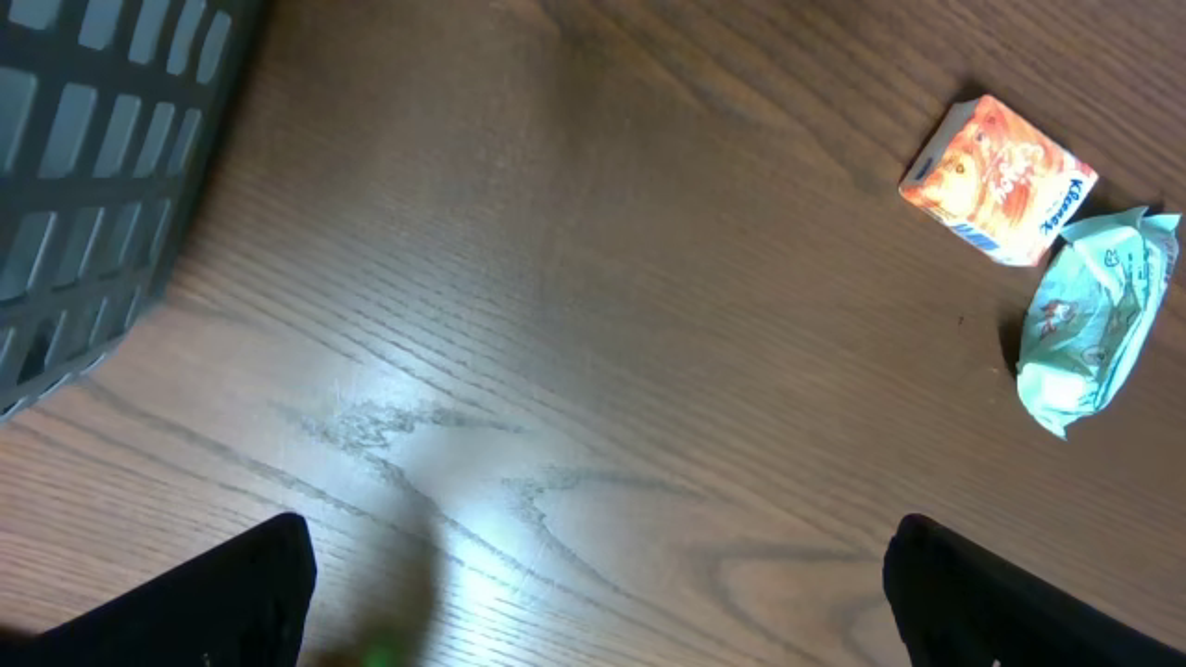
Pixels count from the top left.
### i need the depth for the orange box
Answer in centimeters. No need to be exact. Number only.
28

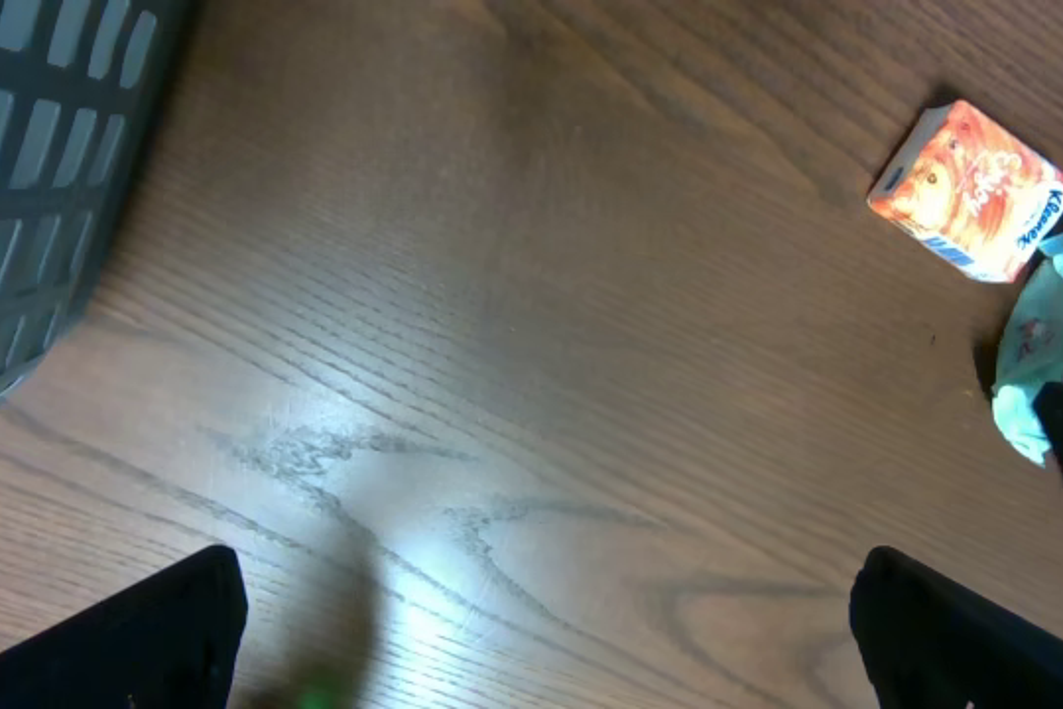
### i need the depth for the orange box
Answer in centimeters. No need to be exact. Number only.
28

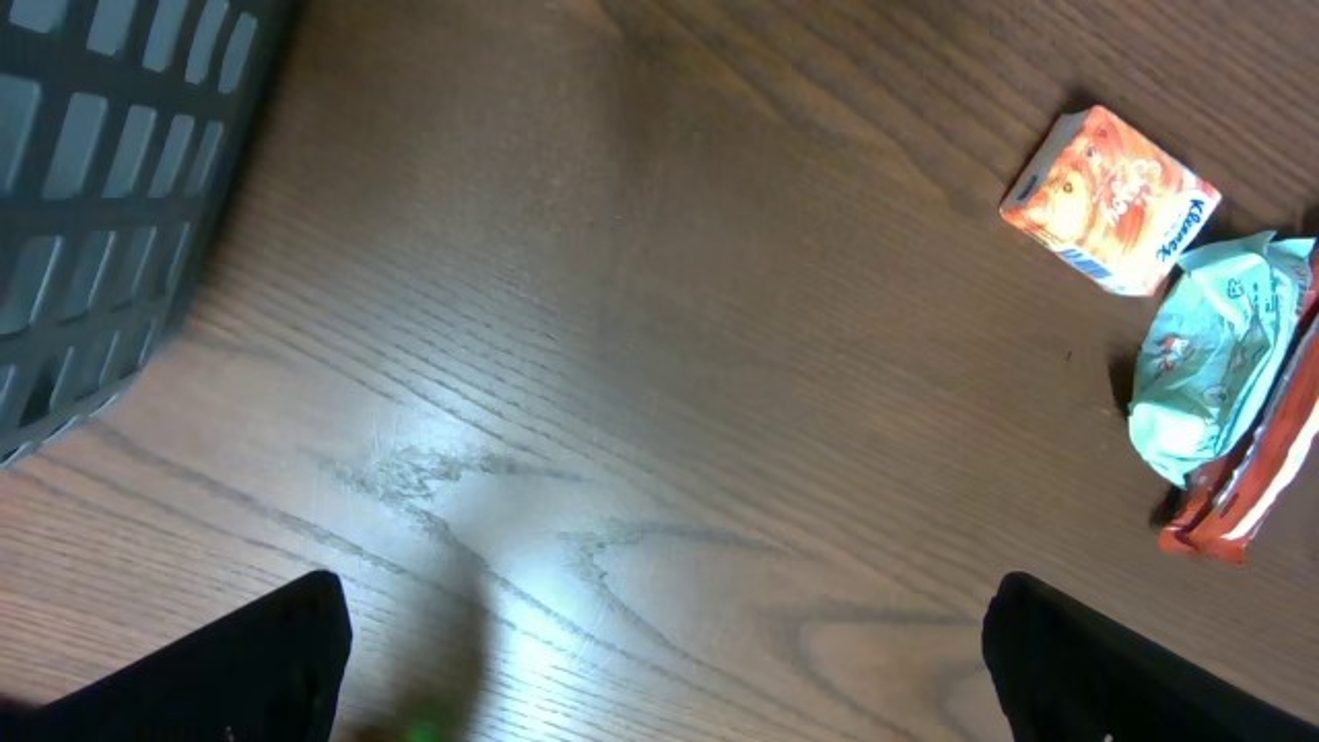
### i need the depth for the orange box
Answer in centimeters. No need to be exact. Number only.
28

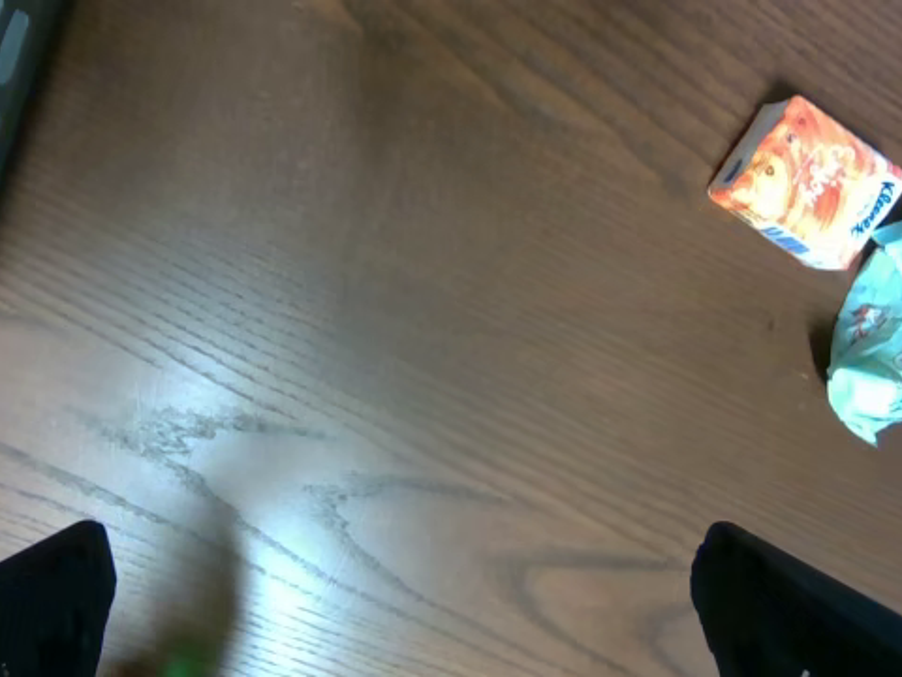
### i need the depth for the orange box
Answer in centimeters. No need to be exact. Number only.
28

